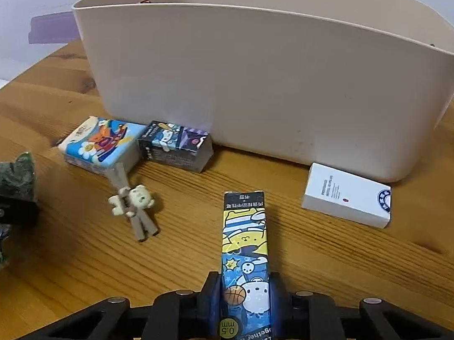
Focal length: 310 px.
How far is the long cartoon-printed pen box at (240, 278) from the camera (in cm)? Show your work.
Actual size ≈ 2.0 cm
Endpoints: (220, 279), (268, 278)
Size in the image = √((268 − 220)² + (279 − 278)²) = 48 px
Distance from the camera = focal length × actual size / size in the image = 310 × 2.0 / 48 = 12.9 cm
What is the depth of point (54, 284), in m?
0.164
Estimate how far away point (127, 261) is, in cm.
17.7
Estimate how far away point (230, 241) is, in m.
0.141
